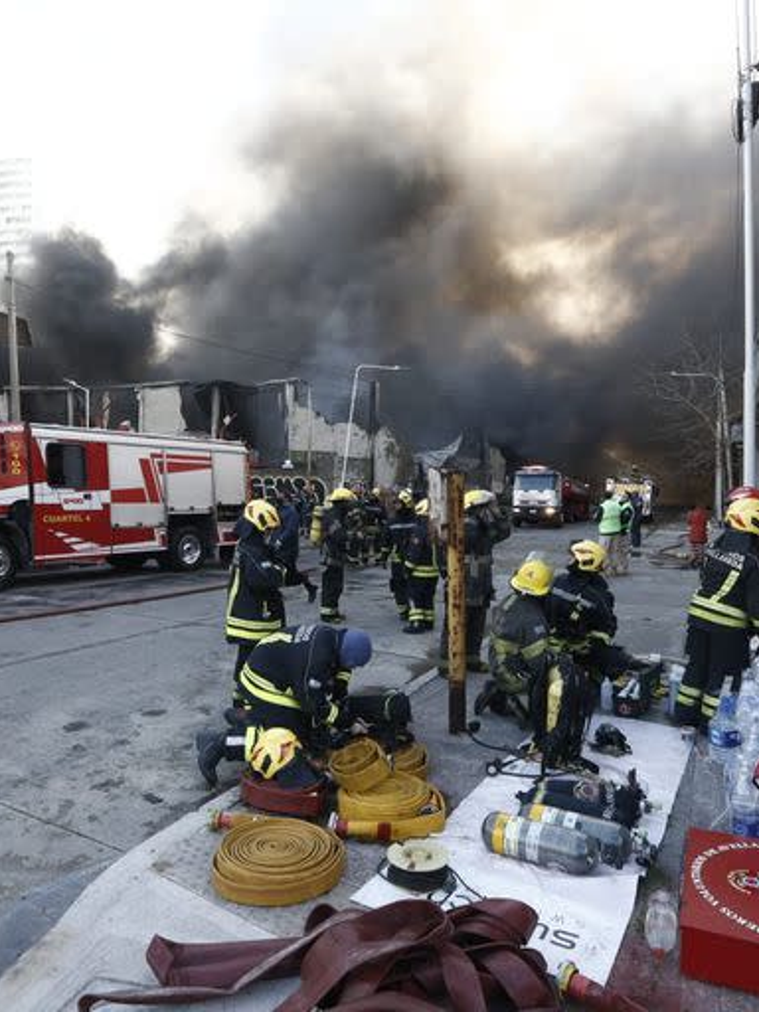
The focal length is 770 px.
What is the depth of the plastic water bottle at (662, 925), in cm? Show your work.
Endpoints: (661, 888), (661, 954)
Physical span ≈ 23.4 cm
Apparent span = 954 - 888 = 66 px
Distance from the camera = focal length · physical span / apparent span = 770 · 23.4 / 66 = 273.0 cm
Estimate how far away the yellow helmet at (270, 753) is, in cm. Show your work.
Endpoints: (286, 728), (257, 774)
Physical span ≈ 26.0 cm
Apparent span = √((286 - 257)² + (774 - 728)²) = 54 px
Distance from the camera = focal length · physical span / apparent span = 770 · 26.0 / 54 = 370.7 cm
